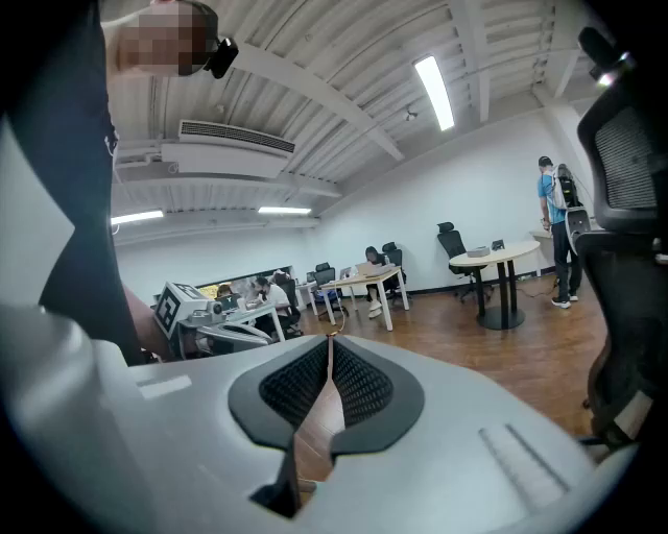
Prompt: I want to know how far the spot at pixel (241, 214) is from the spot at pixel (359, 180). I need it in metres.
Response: They're about 2.23 metres apart.

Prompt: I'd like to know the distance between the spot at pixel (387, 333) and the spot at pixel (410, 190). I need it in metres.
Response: 2.00 metres

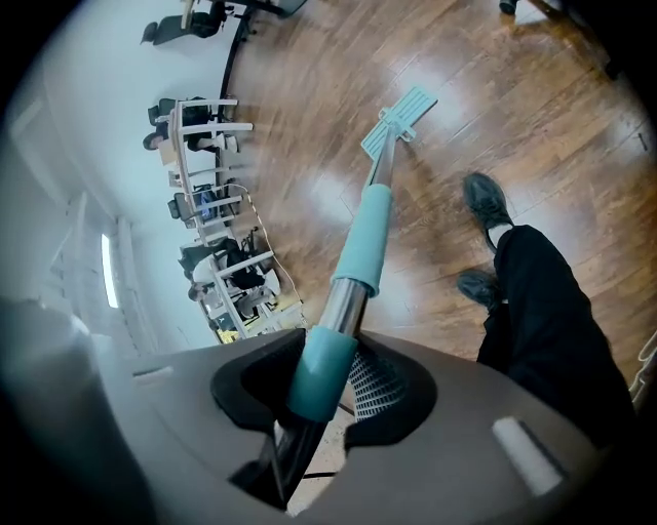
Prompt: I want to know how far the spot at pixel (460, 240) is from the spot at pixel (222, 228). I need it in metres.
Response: They're about 3.38 metres apart.

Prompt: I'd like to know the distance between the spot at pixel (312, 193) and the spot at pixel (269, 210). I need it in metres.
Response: 0.58 metres

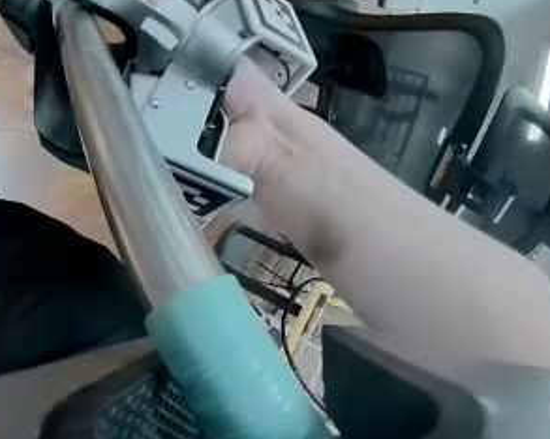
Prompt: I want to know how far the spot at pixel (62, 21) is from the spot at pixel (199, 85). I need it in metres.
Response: They're about 0.08 metres apart.

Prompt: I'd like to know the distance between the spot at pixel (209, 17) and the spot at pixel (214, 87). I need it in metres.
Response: 0.04 metres

